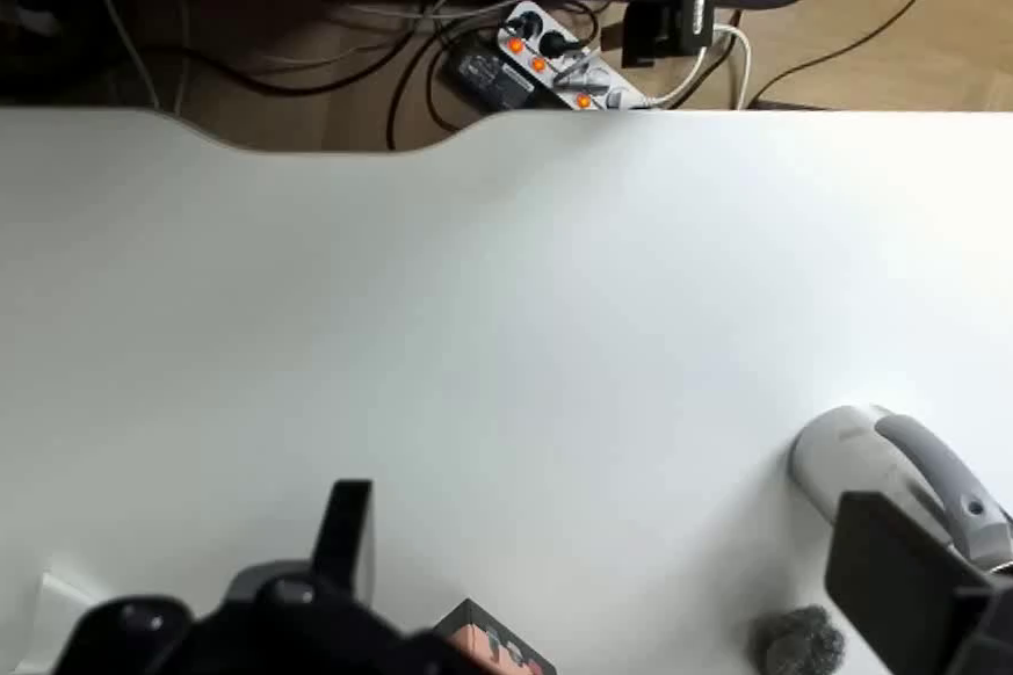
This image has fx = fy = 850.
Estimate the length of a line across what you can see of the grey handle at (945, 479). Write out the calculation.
Real size ≈ 11.6 cm
Opposite edges: (901, 415), (1000, 558)
Size in the image = √((1000 − 901)² + (558 − 415)²) = 174 px
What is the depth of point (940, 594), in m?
0.126
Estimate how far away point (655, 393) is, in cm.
70.2
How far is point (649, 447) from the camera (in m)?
0.721
